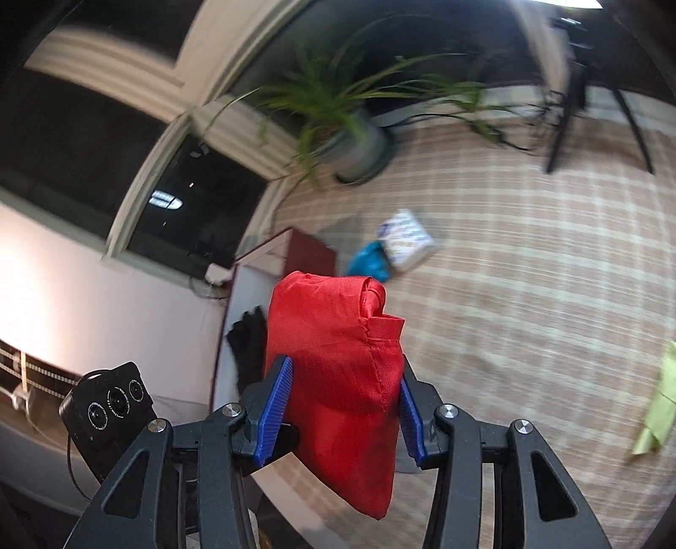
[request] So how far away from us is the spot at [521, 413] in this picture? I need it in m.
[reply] 0.181 meters
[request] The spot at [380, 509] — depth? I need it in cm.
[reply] 9.8 centimeters
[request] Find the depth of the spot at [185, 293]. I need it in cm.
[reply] 56.7 centimeters
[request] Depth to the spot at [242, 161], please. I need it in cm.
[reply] 65.0 centimeters
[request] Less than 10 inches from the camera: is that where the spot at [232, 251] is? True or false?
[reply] false
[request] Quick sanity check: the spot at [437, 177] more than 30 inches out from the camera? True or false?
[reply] false
